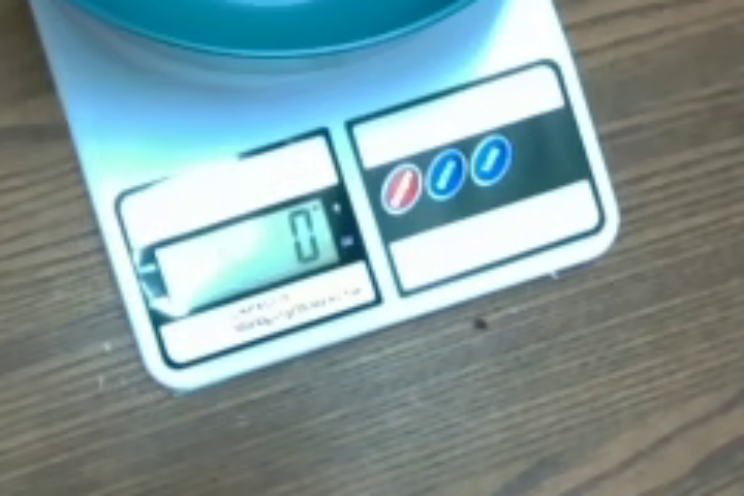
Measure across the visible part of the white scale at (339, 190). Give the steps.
Physical size ≈ 15.1 cm
Edges: (92, 192), (568, 45)
Apparent size = √((568 − 92)² + (192 − 45)²) = 498 px
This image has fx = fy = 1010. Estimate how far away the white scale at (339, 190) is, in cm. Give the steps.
Distance from the camera = focal length × physical size ÷ apparent size = 1010 × 15.1 ÷ 498 = 30.6 cm
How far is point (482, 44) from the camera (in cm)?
30.5
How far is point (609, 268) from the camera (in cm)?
32.2
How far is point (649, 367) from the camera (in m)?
0.319
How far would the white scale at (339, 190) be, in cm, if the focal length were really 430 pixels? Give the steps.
Distance from the camera = focal length × physical size ÷ apparent size = 430 × 15.1 ÷ 498 = 13.0 cm
